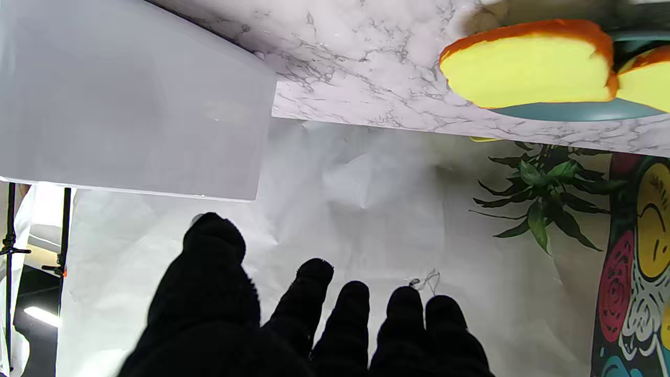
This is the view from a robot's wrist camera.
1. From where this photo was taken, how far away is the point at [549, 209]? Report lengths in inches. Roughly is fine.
The depth is 28 inches.
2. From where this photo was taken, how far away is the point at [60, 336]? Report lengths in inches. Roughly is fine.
The depth is 37 inches.
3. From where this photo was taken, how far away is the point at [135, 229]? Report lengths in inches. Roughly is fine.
The depth is 36 inches.
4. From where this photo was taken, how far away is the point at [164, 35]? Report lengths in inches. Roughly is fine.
The depth is 9 inches.
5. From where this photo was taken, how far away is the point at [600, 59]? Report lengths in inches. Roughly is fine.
The depth is 7 inches.
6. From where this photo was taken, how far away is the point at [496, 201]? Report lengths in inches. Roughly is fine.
The depth is 30 inches.
